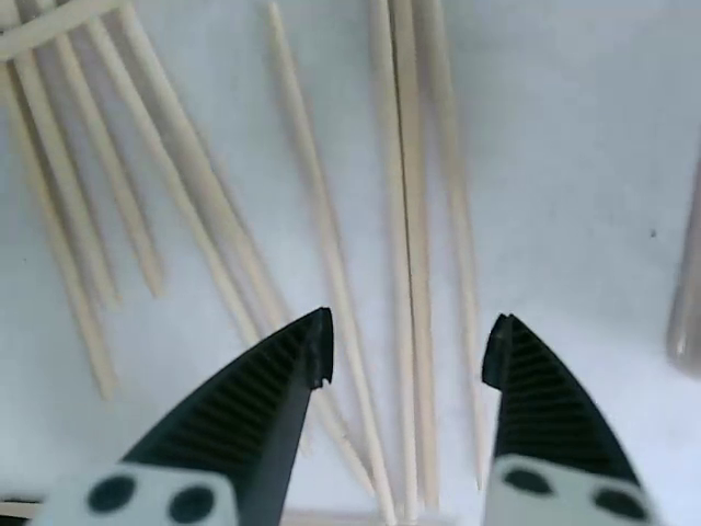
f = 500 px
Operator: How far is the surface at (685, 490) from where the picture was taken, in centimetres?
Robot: The surface at (685, 490) sits about 20.5 centimetres away.
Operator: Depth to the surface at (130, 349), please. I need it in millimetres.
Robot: Its depth is about 172 millimetres.
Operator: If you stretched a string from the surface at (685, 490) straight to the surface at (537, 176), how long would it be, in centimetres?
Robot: My estimate is 15.6 centimetres.
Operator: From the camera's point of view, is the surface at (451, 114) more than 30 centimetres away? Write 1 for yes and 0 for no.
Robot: 0
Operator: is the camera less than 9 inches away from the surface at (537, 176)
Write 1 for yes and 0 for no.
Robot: 1
